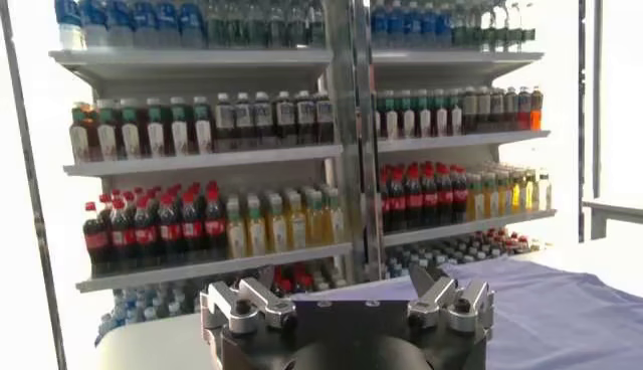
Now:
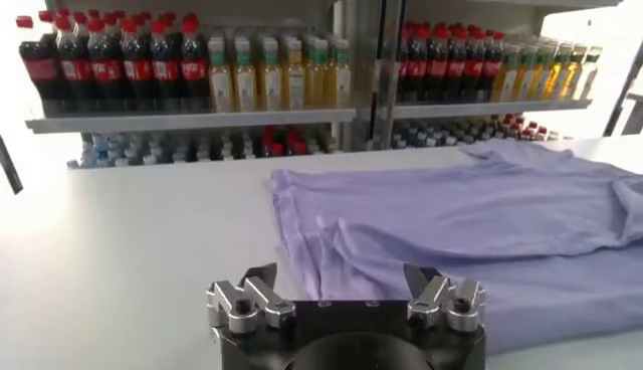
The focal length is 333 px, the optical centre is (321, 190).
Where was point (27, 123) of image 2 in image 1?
[77, 285]
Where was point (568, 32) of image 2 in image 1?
[519, 157]
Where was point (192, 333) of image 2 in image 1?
out of view
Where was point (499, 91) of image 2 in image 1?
[474, 212]
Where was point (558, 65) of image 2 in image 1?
[516, 186]
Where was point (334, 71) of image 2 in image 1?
[329, 214]
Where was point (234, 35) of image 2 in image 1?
[247, 195]
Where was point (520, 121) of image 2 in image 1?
[502, 233]
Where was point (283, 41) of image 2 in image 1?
[286, 196]
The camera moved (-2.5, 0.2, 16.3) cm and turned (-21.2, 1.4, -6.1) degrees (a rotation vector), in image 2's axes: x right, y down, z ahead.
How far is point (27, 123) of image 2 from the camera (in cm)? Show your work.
In image 1: (77, 285)
Lens distortion: small
With the camera's turn undone = (77, 285) rotated by (21.2, -1.4, 6.1) degrees = (67, 133)
Shift in x = 67 - 27 = 40 px
Pixels from centre = 67 - 321 = -254 px
Depth = (focal length × move right - pixels from centre × move ahead) / shift = (333 × (-2.5) - (-254) × 16.3) / 40 = (-832.5 - (-4140.2)) / 40 = 3307.7 / 40 = 82.7 cm
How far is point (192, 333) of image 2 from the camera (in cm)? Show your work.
In image 1: out of view, so can't triangulate
Depth ≈ 23.3 cm
